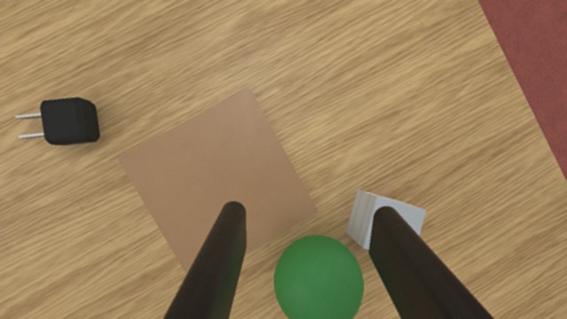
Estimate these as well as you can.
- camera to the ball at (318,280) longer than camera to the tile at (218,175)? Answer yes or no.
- No.
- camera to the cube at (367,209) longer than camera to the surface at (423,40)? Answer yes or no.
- No.
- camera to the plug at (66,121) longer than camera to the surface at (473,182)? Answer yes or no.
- No.
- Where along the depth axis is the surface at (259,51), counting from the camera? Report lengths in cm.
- 18.9 cm.
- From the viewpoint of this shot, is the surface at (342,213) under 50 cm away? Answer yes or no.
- Yes.
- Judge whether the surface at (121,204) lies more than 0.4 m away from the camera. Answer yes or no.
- No.
